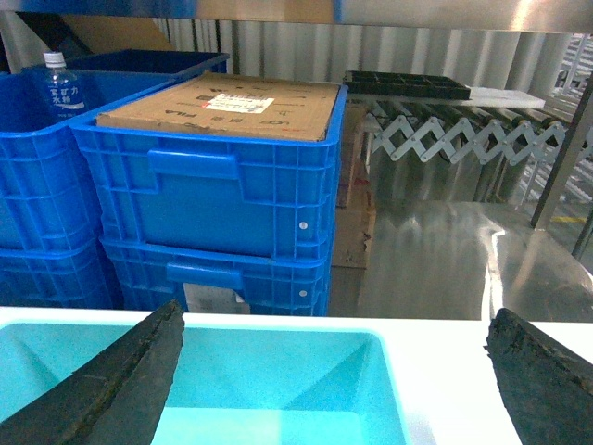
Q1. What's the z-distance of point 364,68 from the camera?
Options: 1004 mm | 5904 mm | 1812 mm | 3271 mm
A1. 1812 mm

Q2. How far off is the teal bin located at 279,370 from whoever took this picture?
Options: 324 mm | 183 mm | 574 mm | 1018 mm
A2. 324 mm

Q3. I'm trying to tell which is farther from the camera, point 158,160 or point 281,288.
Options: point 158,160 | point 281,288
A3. point 281,288

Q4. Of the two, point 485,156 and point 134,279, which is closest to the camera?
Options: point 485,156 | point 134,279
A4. point 134,279

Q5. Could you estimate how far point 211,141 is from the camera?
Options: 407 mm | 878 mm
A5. 407 mm

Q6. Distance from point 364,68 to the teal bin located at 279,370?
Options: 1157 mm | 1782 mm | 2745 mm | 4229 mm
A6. 1782 mm

